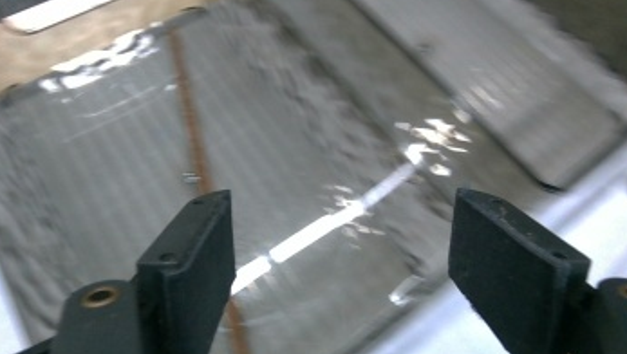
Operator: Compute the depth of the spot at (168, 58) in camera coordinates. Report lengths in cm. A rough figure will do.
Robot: 28 centimetres
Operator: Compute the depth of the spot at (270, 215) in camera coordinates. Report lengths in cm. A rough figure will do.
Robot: 23 centimetres
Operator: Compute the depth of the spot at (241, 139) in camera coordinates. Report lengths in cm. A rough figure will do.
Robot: 25 centimetres
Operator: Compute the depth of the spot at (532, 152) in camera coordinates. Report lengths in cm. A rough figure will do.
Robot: 25 centimetres
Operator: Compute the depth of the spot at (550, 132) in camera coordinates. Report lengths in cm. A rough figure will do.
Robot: 26 centimetres
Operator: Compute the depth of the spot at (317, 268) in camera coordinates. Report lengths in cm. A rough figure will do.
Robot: 22 centimetres
